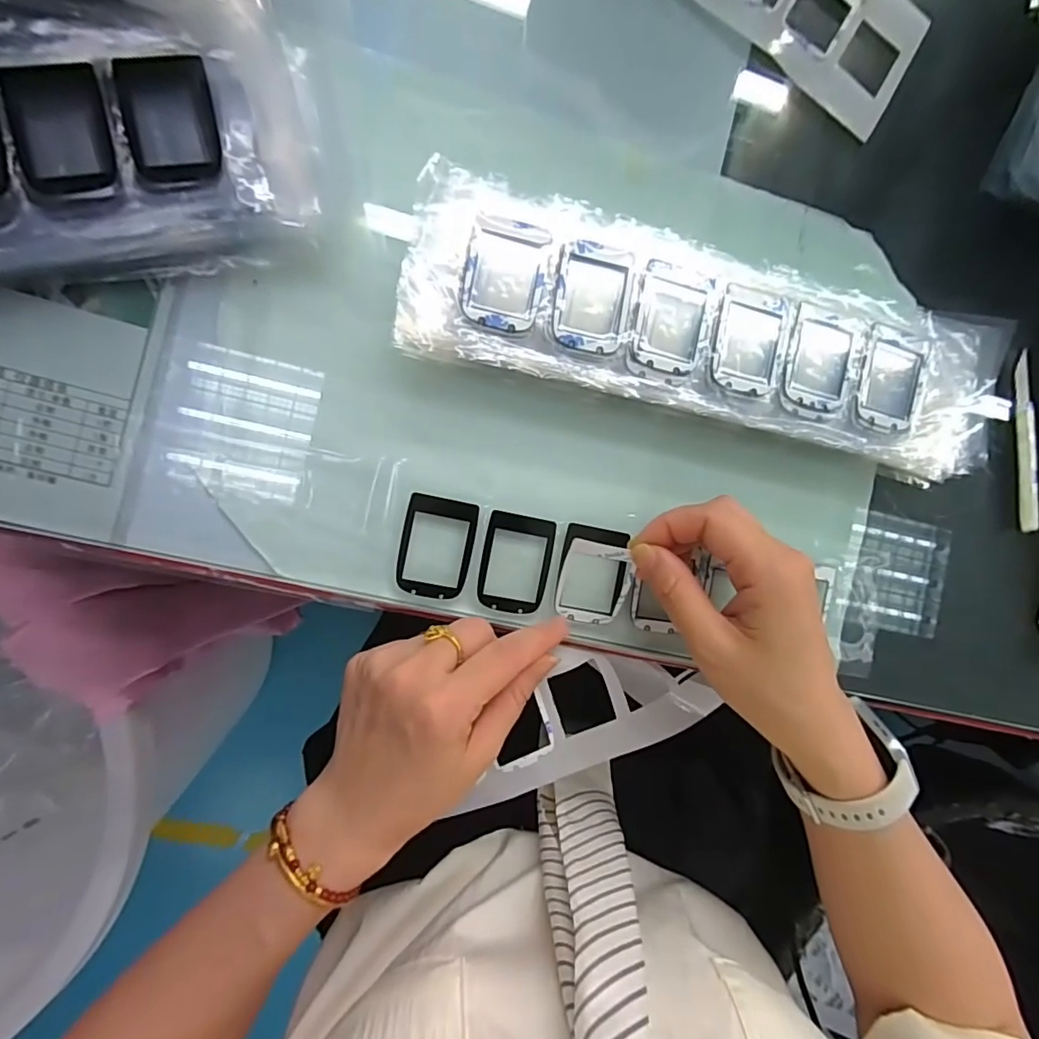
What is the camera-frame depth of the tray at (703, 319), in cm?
28.4
